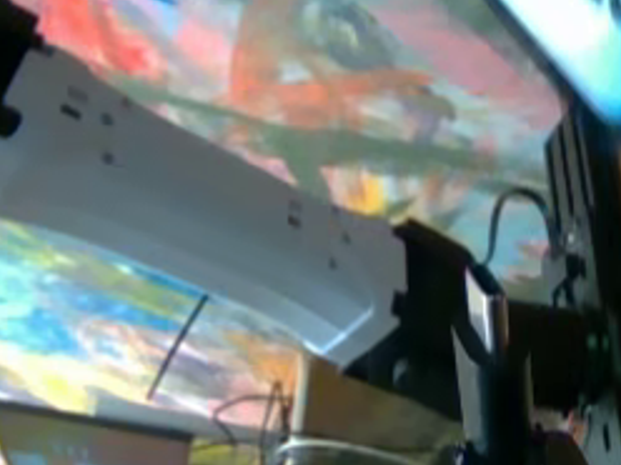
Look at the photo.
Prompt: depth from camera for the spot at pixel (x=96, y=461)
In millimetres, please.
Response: Maybe 1796 mm.

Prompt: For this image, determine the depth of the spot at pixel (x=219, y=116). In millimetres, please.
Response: Its depth is about 1183 mm.

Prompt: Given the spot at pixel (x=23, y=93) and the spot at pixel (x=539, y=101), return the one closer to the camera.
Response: Pretty sure it's the spot at pixel (x=23, y=93).

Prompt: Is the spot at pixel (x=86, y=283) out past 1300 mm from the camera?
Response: yes

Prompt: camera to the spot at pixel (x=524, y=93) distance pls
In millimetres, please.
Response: That's 1053 mm.

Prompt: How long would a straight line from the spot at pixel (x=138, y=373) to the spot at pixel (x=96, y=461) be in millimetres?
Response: Best guess: 190 mm.

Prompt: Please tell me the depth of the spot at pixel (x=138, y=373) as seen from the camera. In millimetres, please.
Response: I'd estimate 1851 mm.

